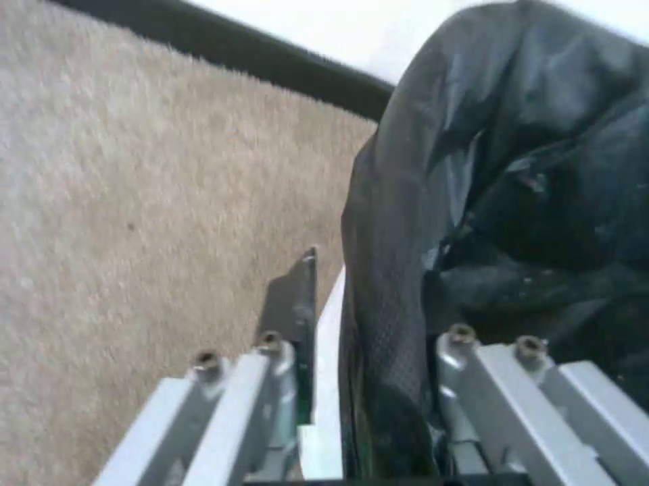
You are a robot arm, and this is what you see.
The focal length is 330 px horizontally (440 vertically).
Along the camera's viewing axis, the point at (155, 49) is 0.419 meters out.
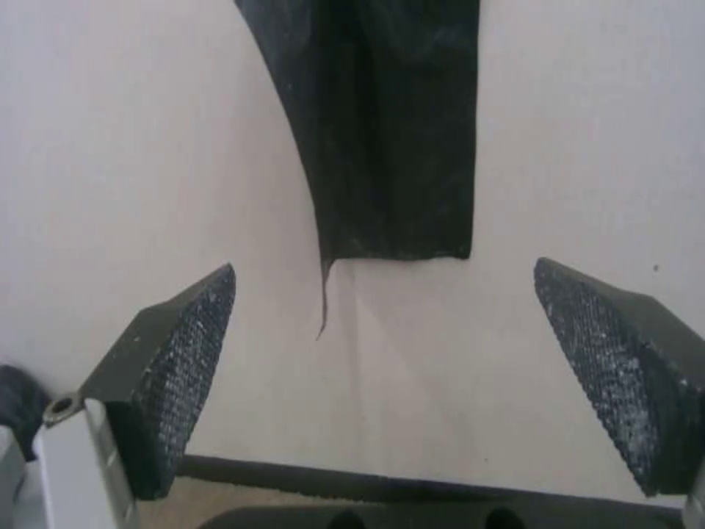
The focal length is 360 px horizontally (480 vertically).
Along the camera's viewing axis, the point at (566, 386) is 0.485 meters out.
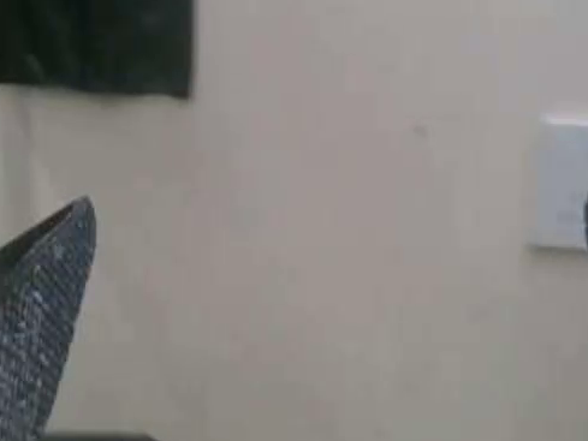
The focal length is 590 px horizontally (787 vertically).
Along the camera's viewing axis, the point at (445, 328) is 0.564 meters out.
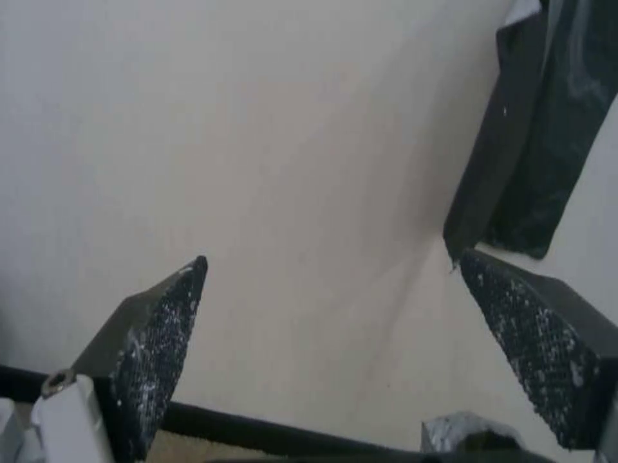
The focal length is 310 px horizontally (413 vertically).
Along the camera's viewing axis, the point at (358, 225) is 0.485 meters out.
